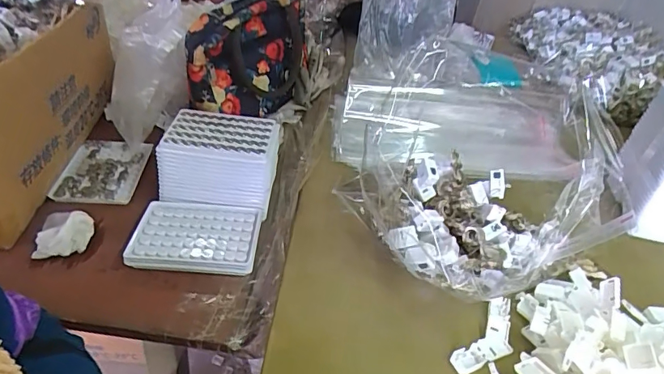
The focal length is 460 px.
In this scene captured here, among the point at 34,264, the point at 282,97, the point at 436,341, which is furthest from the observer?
the point at 282,97

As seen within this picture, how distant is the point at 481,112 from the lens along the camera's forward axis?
70.7cm

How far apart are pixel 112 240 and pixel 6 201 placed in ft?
0.343

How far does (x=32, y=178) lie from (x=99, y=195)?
70 millimetres

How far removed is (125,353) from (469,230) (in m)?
0.413

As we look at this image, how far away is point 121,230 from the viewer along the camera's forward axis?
1.679 feet

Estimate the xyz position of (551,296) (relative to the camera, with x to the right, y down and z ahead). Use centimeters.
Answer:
(20.9, 10.5, 44.0)

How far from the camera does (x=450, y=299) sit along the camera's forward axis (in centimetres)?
43.4

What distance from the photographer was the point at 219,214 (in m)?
0.531

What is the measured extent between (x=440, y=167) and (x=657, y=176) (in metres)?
0.247

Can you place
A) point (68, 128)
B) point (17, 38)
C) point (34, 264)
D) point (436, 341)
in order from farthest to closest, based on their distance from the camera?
point (68, 128) → point (17, 38) → point (34, 264) → point (436, 341)

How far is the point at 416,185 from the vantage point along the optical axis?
18.92 inches

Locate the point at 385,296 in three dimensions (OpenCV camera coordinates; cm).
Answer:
(5.0, 10.4, 43.5)

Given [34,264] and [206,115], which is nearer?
[34,264]

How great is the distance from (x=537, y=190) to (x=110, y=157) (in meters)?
0.558

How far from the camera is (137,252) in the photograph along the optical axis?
472mm

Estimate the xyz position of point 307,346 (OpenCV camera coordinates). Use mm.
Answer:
(-21, 135, 389)

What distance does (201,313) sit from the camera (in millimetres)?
443

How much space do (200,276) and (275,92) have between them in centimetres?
31.1

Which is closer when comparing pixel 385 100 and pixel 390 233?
pixel 390 233

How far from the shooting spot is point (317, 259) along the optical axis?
471 mm

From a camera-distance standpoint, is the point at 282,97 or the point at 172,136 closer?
the point at 172,136

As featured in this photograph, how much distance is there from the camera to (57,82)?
536 mm
